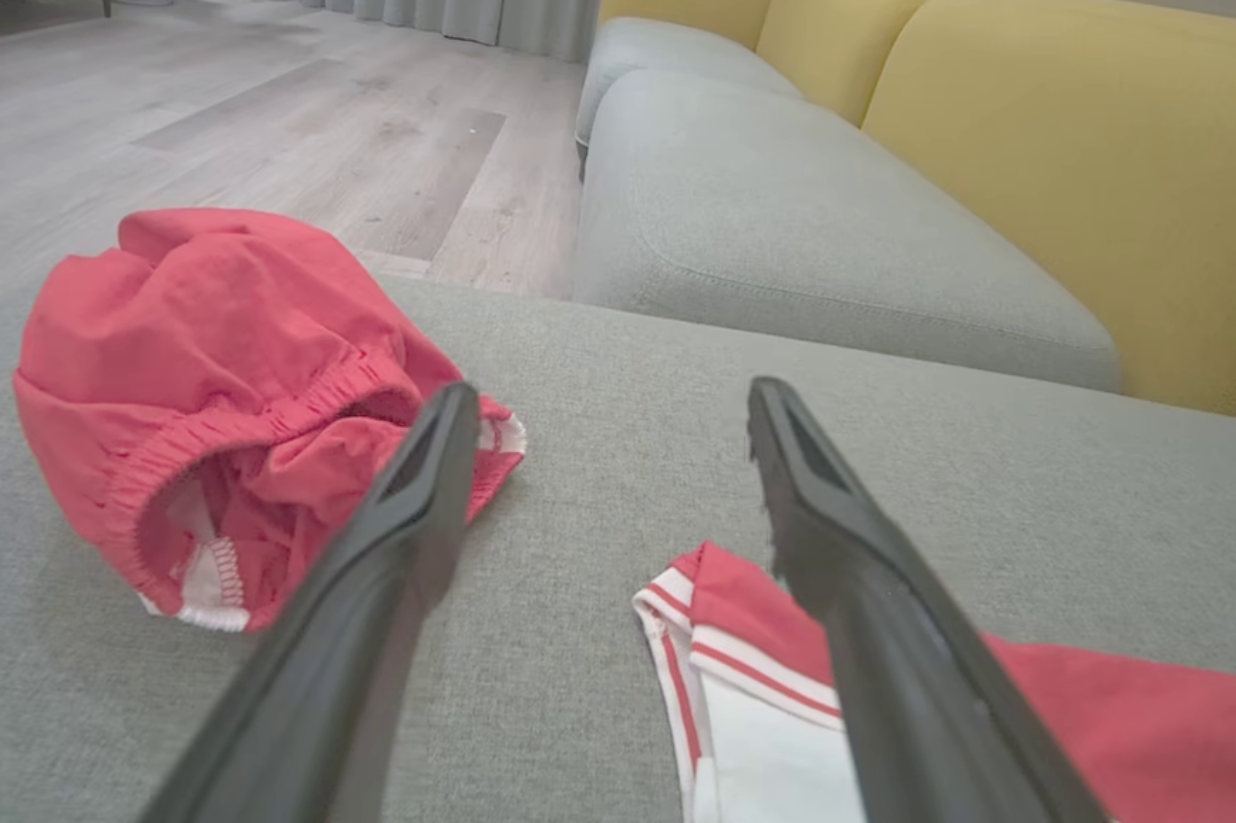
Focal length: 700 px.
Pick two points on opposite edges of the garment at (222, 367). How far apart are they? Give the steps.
Physical size ≈ 13.7 cm
Edges: (89, 541), (326, 233)
Size in pixels = √((326 - 89)² + (541 - 233)²) = 389 px
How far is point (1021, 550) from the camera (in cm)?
31.1
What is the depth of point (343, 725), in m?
0.057
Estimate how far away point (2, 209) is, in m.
1.129
